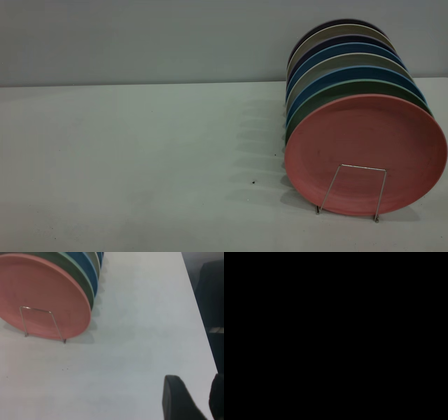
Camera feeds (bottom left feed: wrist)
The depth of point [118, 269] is 0.60 m.
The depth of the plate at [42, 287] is 0.37 m.
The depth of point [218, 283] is 0.80 m.
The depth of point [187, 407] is 0.09 m.
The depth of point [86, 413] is 0.40 m.
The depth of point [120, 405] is 0.41 m.
